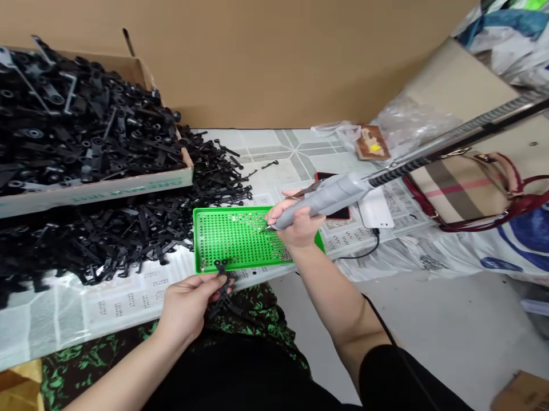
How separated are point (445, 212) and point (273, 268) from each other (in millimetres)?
504

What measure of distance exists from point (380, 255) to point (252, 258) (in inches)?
29.35

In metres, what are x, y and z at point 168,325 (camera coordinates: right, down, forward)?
(-0.129, 0.194, 0.199)

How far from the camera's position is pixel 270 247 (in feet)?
1.173

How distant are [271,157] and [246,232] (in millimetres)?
268

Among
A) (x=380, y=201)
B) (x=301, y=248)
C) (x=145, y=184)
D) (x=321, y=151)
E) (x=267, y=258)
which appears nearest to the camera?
(x=145, y=184)

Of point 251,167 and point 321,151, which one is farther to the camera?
point 321,151

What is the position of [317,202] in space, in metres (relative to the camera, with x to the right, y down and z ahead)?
(0.050, -0.004, 0.222)

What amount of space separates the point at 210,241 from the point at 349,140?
0.547 meters

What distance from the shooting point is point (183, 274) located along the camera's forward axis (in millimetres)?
291

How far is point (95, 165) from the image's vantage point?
0.167 meters

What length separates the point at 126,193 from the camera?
0.195m

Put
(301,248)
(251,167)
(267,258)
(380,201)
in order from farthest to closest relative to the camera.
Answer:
(380,201), (251,167), (267,258), (301,248)

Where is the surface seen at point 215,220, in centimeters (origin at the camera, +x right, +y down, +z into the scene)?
(-11.6, 4.0, 34.0)

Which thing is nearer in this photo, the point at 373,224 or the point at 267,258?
the point at 267,258

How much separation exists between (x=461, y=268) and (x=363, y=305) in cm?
69.6

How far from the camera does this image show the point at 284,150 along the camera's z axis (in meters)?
0.486

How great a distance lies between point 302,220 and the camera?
228 millimetres

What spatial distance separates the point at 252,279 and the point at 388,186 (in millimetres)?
506

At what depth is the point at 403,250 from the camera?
76.4 centimetres

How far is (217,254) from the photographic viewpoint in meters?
0.317

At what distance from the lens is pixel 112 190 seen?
17.6cm

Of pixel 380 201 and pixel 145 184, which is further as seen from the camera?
pixel 380 201
